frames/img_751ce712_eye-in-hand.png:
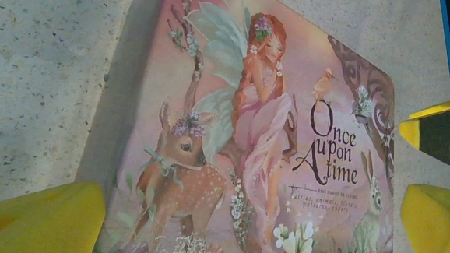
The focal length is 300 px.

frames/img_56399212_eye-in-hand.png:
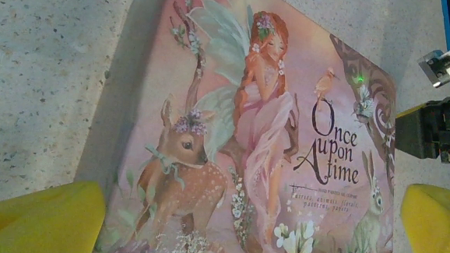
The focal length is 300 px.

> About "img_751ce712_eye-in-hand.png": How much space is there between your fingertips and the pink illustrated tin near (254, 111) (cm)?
9.0 cm
